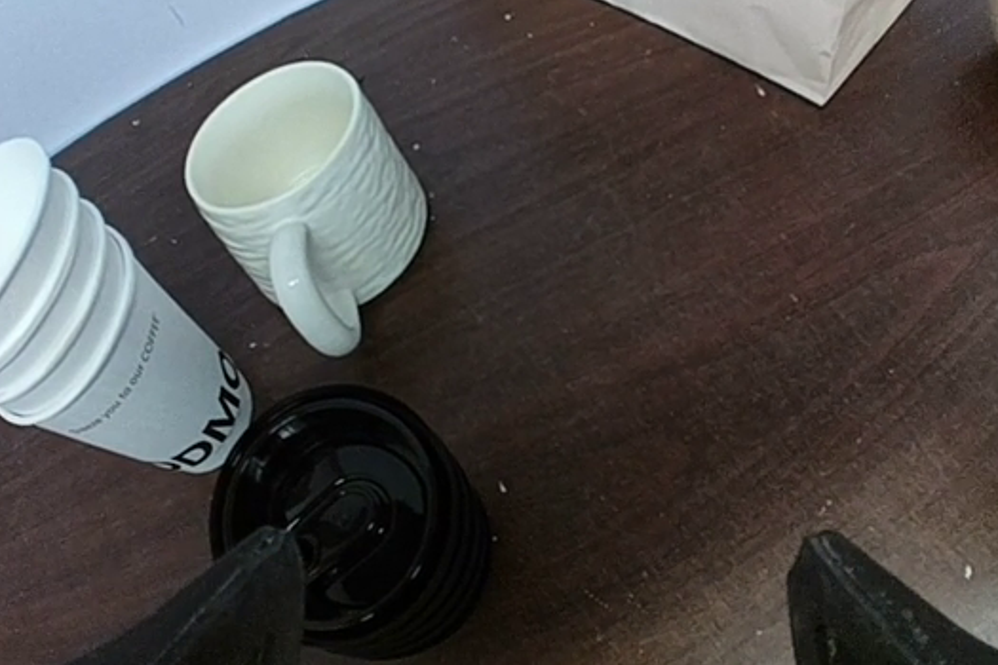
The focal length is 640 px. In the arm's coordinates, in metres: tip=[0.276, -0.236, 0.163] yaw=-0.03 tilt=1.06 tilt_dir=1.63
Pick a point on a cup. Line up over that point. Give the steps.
Cup: pixel (324, 244)
Where the gripper would land: (605, 613)
Offset right in the picture ≈ -0.111 m
Offset up in the picture ≈ 0.141 m
Picture right, in the arm's axes = (cos(yaw), sin(yaw)) = (cos(-0.03), sin(-0.03)) = (1.000, -0.030)
Picture up, in the arm's axes = (-sin(yaw), cos(yaw)) = (0.030, 1.000)
Move = offset right * picture right + offset up * picture up = -0.111 * (1.000, -0.030) + 0.141 * (0.030, 1.000) = (-0.107, 0.144) m
Goal = tip + move = (0.276, -0.236) + (-0.107, 0.144) = (0.169, -0.092) m
Distance to move = sqrt((-0.107)^2 + 0.144^2) = 0.179 m
Lined up already (within 0.02 m)? 0.179 >= 0.02, so no
